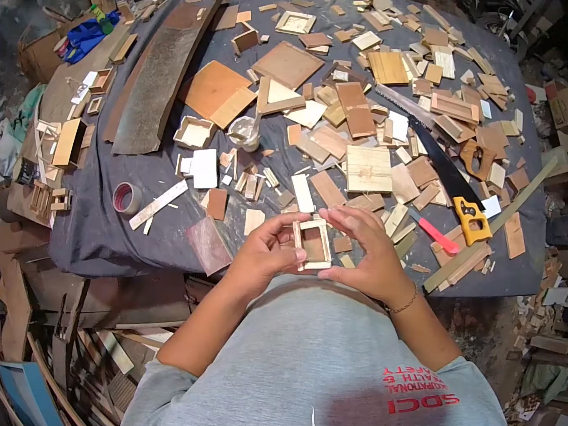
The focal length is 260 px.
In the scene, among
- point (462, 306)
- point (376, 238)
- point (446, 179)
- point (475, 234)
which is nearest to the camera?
point (376, 238)

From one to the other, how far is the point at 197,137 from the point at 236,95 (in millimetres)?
161

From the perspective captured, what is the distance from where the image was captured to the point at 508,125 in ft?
2.054

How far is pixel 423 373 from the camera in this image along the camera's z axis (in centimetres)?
20.0

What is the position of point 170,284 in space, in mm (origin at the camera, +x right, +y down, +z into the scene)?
(-551, 330, 1110)

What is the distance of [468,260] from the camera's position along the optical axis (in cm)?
56.9

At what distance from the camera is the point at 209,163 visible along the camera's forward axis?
62.6 cm

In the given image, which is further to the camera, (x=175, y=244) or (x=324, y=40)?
(x=324, y=40)

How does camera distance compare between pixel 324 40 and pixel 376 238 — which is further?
pixel 324 40

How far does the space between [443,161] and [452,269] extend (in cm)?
31.0

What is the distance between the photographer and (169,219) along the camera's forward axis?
646 millimetres

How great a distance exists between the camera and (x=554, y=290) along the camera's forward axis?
1.110m

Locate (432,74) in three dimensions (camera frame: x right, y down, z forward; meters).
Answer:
(0.468, -0.467, 0.650)

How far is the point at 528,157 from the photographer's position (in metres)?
0.607

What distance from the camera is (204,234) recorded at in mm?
609

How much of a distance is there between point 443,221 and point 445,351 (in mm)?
415

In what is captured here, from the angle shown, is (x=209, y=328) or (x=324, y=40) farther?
(x=324, y=40)

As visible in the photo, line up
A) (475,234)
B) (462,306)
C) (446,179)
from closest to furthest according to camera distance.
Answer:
(475,234), (446,179), (462,306)

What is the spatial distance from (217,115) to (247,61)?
0.227m

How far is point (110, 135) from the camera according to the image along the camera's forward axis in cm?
67.0

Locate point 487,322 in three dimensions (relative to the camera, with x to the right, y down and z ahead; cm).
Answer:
(134.5, 75.3, 120.6)

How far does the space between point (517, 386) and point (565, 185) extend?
1818mm

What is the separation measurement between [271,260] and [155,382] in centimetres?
23.5
